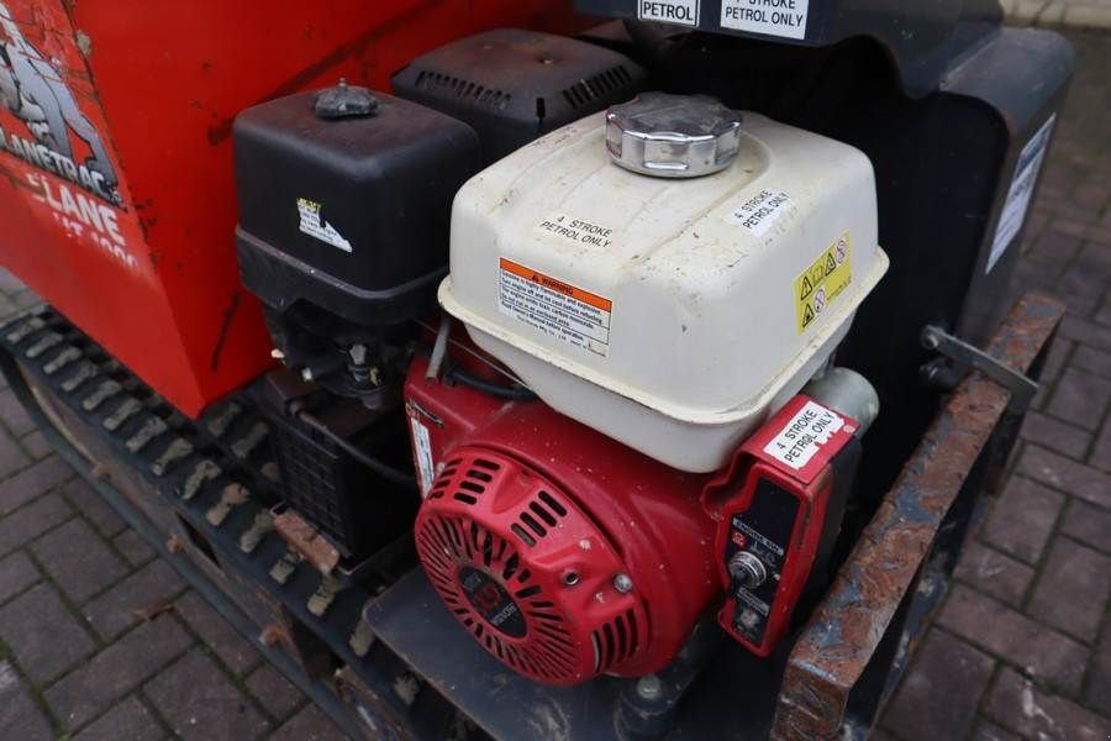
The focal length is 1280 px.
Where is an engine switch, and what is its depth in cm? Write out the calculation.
Location: (779, 516)
Edge pixels: (740, 642), (814, 400)
Size in pixels = √((814 - 740)² + (642 - 400)²) = 253 px
Real size ≈ 17.1 cm
Distance from the camera = focal length × real size / size in pixels = 1280 × 17.1 / 253 = 86.5 cm
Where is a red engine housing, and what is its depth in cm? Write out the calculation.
Location: (557, 537)
Edge pixels: (406, 404), (683, 641)
Size in pixels = √((683 - 406)² + (641 - 404)²) = 365 px
Real size ≈ 26.5 cm
Distance from the camera = focal length × real size / size in pixels = 1280 × 26.5 / 365 = 92.9 cm
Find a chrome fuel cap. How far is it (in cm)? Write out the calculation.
Location: (673, 135)
Edge pixels: (606, 133), (740, 137)
Size in pixels = √((740 - 606)² + (137 - 133)²) = 134 px
Real size ≈ 9.3 cm
Distance from the camera = focal length × real size / size in pixels = 1280 × 9.3 / 134 = 88.8 cm
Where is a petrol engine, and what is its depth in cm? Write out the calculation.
Location: (642, 384)
Edge pixels: (548, 681), (731, 113)
Size in pixels = √((731 - 548)² + (681 - 113)²) = 597 px
Real size ≈ 42.0 cm
Distance from the camera = focal length × real size / size in pixels = 1280 × 42.0 / 597 = 90.1 cm
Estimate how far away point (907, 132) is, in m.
1.062
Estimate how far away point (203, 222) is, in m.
1.104
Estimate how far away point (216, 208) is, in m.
1.106
